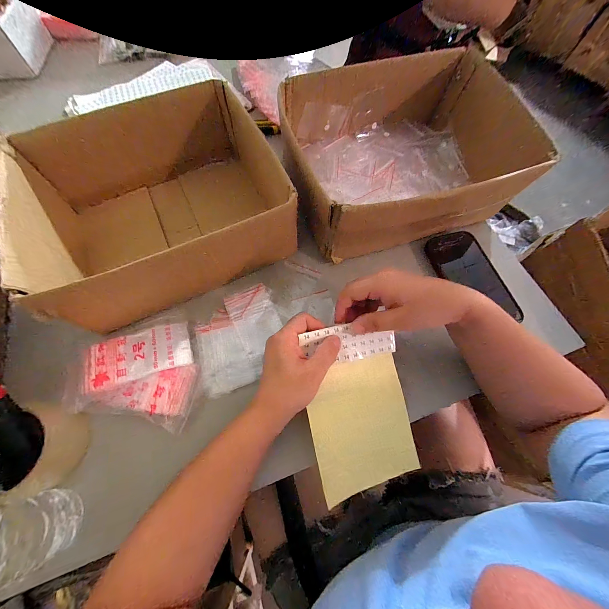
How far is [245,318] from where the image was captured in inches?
14.37

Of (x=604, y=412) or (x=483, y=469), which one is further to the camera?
(x=483, y=469)

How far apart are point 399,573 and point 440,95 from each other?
684mm

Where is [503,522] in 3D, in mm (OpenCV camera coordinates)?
(180, 198, 236)

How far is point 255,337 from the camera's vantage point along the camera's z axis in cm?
35.7

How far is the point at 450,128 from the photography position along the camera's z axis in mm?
489

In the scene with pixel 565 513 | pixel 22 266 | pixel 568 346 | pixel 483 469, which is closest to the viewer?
pixel 565 513

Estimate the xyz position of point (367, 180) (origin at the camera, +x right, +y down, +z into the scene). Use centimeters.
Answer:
(10.5, -20.7, 43.5)

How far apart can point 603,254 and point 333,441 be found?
46.7 centimetres

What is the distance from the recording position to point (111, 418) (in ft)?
0.976

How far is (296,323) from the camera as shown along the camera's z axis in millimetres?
280

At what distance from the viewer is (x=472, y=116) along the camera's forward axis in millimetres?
450

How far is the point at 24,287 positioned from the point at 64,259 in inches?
4.09

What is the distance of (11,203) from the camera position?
0.992 feet

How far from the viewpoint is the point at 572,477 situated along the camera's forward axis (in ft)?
0.734

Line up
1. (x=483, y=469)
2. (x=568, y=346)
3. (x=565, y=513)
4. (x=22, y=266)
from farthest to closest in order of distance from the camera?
1. (x=483, y=469)
2. (x=568, y=346)
3. (x=22, y=266)
4. (x=565, y=513)

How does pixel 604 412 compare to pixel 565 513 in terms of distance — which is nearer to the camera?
pixel 565 513

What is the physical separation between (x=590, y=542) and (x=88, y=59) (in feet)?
3.858

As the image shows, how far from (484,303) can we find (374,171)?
295mm

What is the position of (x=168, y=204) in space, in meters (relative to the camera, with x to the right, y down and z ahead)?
(-0.241, -0.177, 0.462)

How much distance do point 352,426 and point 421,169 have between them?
44.2 cm

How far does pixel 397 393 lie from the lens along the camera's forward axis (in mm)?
322

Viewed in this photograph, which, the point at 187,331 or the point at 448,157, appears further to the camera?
the point at 448,157
